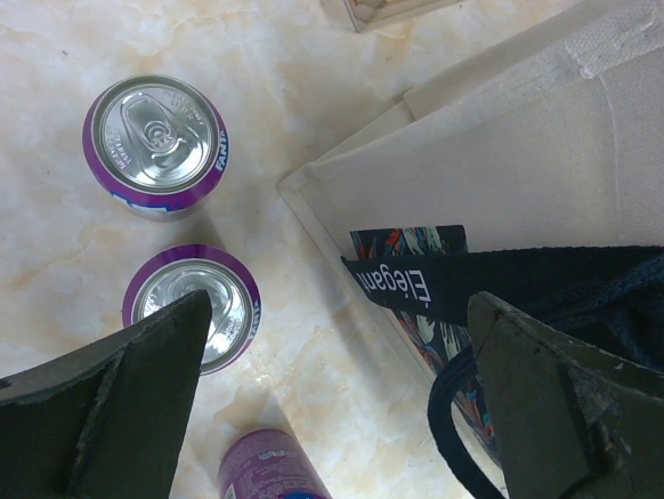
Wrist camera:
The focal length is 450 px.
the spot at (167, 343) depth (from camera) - 4.5 in
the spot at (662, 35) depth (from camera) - 3.9 in
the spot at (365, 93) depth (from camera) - 13.9 in
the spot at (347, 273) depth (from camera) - 13.6 in
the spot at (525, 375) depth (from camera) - 4.1 in
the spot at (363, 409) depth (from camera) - 14.0 in
